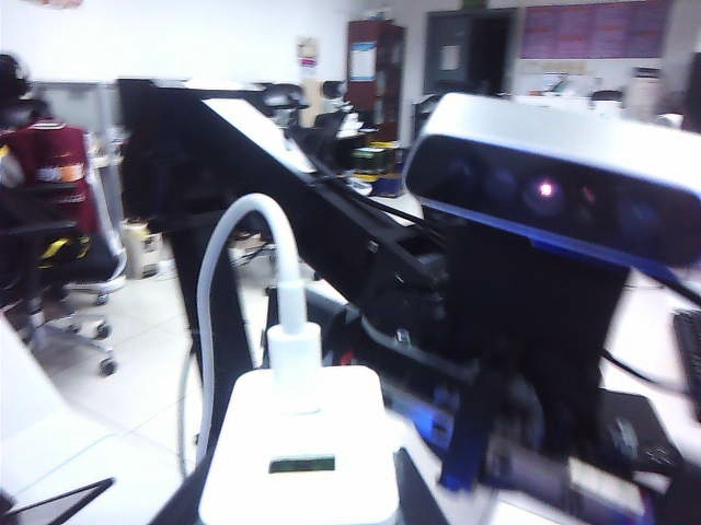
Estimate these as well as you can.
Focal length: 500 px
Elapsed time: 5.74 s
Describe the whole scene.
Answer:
This is a bright, slightly blurry view of an office or lab with a pale tiled floor. In the foreground are a white block with a cable, black mechanical parts and a silver-and-black device with several lenses. Behind them are office chairs, a tall brown cabinet and a dark doorway.
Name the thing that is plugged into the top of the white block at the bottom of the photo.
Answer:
A white cable.
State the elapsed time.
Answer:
5.74 s
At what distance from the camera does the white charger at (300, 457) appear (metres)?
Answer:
0.088 meters
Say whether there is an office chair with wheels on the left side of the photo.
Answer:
Yes, there is an office chair with wheels on the left.
